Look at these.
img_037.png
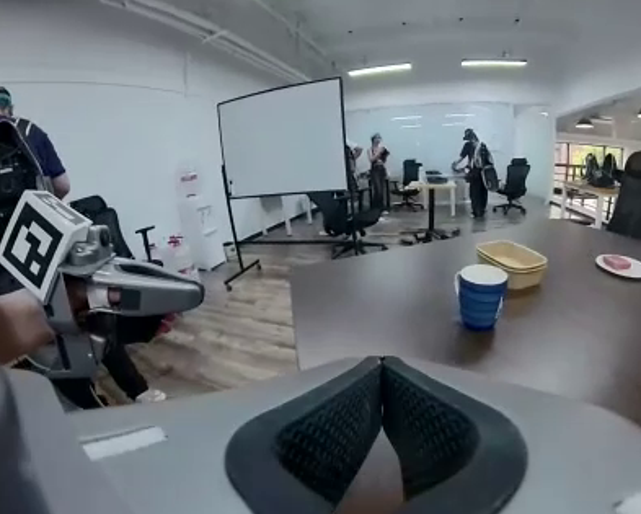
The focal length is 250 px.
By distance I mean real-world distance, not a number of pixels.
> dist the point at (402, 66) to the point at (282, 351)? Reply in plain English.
It's about 16.8 ft.
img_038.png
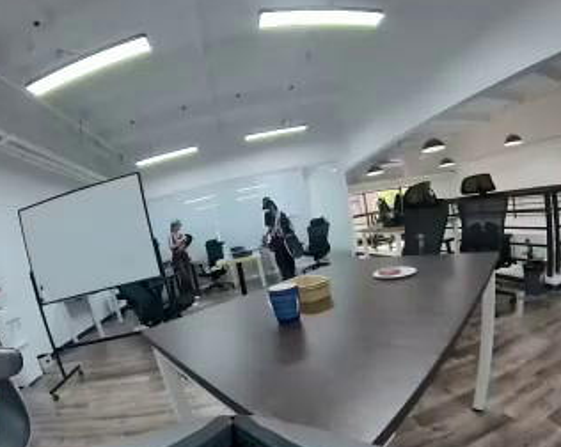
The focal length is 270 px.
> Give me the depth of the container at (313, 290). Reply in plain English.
2.8 ft.
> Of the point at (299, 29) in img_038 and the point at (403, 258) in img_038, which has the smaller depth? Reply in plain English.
The point at (403, 258) in img_038 is nearer the lens.
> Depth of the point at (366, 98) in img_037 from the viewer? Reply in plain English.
That's 17.0 ft.
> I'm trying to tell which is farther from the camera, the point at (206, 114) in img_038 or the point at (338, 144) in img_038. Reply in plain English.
the point at (338, 144) in img_038
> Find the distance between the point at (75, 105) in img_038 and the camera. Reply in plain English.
Approximately 12.1 ft.
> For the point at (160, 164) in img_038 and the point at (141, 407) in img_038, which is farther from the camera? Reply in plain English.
The point at (160, 164) in img_038 is further away.
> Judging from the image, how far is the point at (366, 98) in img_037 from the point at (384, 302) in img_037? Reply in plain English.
~20.2 ft
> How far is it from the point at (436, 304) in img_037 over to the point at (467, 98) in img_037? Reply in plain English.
That's roughly 20.3 ft.
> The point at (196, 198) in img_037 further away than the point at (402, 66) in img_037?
No
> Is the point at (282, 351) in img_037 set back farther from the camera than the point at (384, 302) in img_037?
Yes
